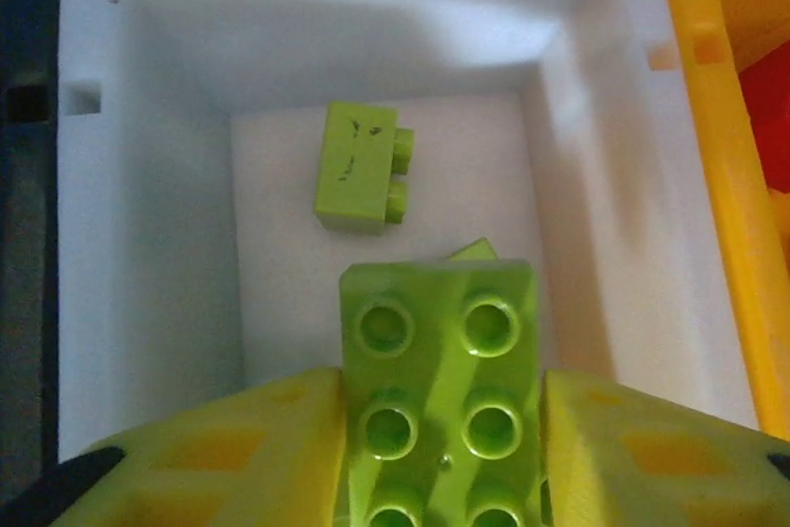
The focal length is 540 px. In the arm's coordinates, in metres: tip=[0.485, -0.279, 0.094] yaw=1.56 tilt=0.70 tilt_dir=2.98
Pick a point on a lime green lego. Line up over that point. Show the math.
Lime green lego: pixel (440, 337)
Where the gripper would land: (442, 396)
Gap right in the picture ≈ -0.002 m
Gap up in the picture ≈ 0.011 m
Picture right, in the arm's axes = (cos(yaw), sin(yaw)) = (cos(1.56), sin(1.56)) = (0.011, 1.000)
Picture up, in the arm's axes = (-sin(yaw), cos(yaw)) = (-1.000, 0.011)
Move = gap right × picture right + gap up × picture up = -0.002 × (0.011, 1.000) + 0.011 × (-1.000, 0.011) = (-0.011, -0.002) m
New position = tip + move = (0.485, -0.279) + (-0.011, -0.002) = (0.474, -0.281) m
Length of the move = √((-0.011)² + (-0.002)²) = 0.011 m
Already lined up (within 0.02 m)? 0.011 < 0.02, so yes
